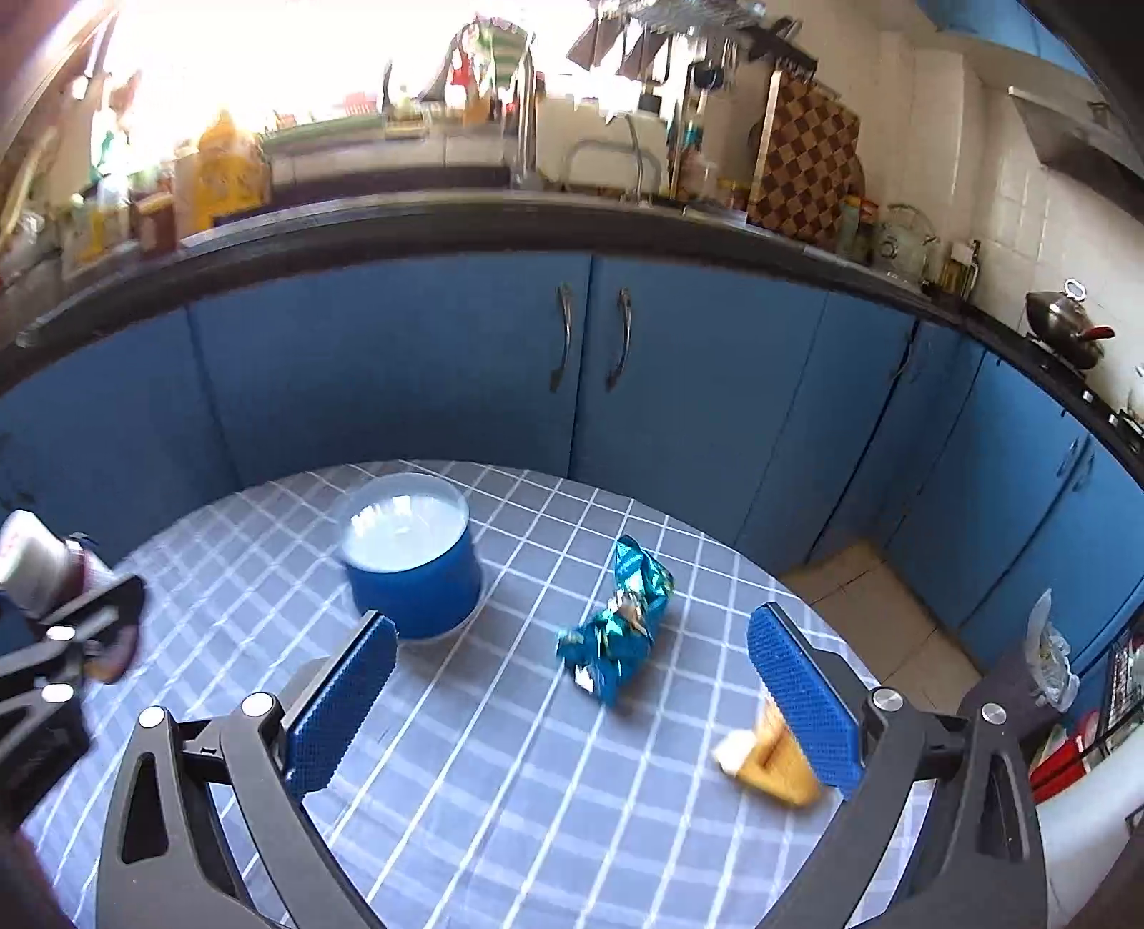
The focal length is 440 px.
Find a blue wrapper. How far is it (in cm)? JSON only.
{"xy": [619, 632], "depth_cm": 19.8}
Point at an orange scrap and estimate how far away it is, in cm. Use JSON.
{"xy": [769, 768], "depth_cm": 15.1}
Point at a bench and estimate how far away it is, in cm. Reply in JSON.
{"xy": [501, 787], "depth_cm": 15.8}
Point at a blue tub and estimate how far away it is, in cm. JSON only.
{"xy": [411, 564], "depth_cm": 18.6}
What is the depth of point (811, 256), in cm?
47.2
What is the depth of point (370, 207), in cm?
29.3
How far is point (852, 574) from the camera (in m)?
1.10
